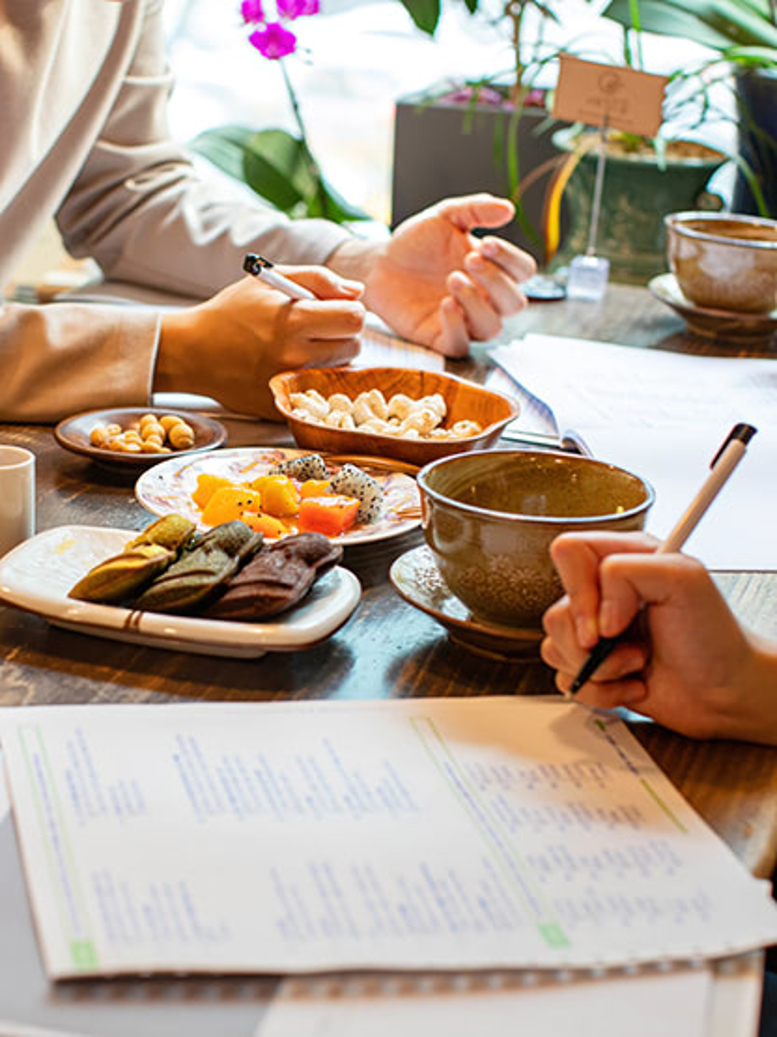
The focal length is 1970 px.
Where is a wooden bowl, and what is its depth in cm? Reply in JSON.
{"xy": [391, 385], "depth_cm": 137.6}
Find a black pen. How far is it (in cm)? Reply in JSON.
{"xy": [680, 529], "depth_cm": 98.2}
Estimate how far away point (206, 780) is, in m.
0.913
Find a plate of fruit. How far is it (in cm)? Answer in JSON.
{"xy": [284, 492], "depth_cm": 115.9}
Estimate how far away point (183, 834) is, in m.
0.876
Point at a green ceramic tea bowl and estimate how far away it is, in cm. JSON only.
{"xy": [518, 524], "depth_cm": 100.4}
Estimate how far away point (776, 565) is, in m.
1.174
